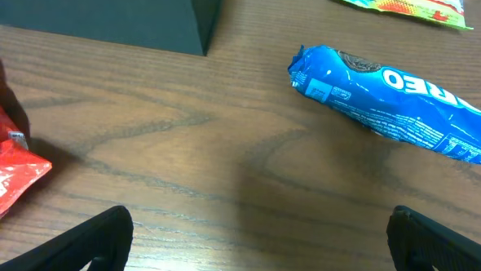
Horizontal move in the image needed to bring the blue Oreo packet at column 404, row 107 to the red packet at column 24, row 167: left.
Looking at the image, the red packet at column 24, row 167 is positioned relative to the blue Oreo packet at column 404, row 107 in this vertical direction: down.
